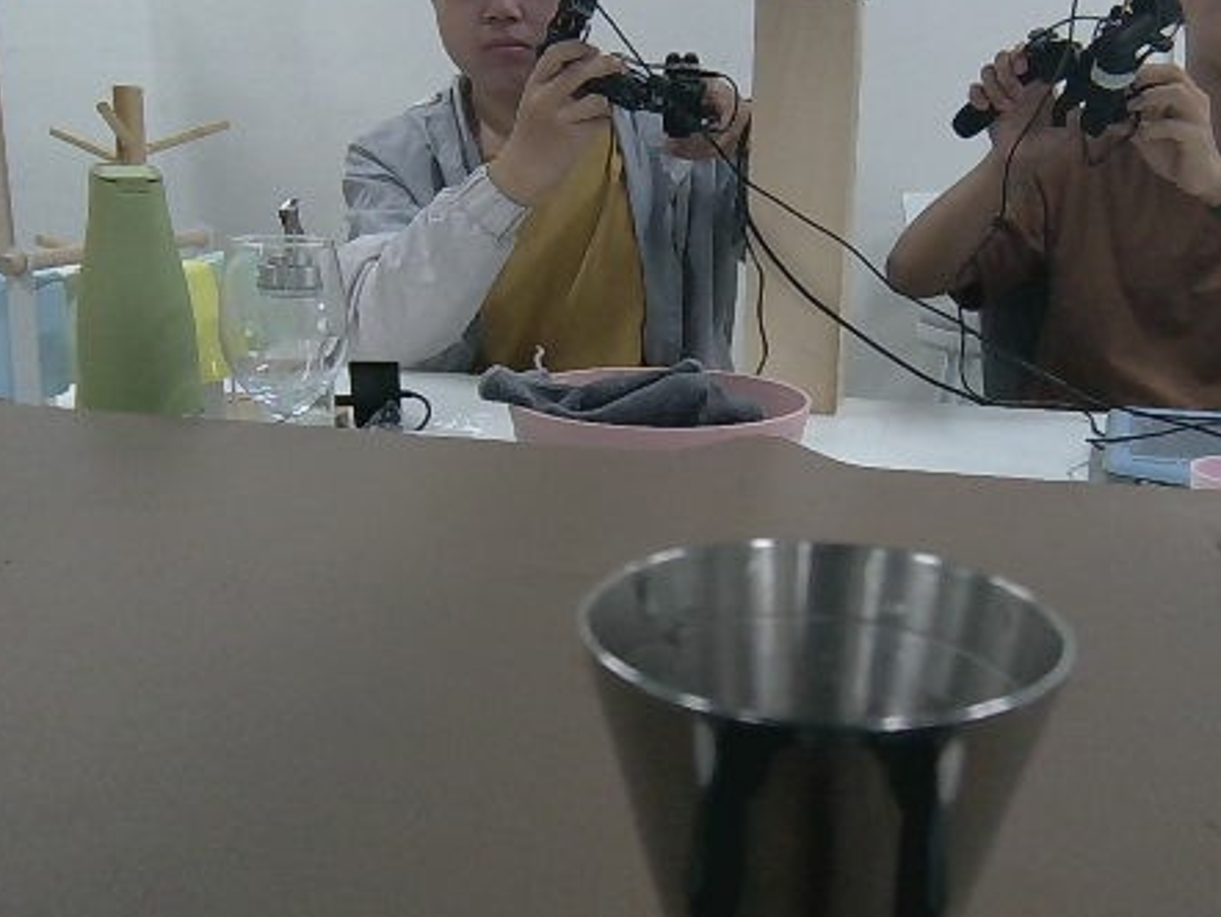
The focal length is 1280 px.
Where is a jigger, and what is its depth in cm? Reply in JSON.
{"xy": [830, 760], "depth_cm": 10.3}
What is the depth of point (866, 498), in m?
0.58
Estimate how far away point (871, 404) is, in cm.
129.1
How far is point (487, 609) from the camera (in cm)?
44.2
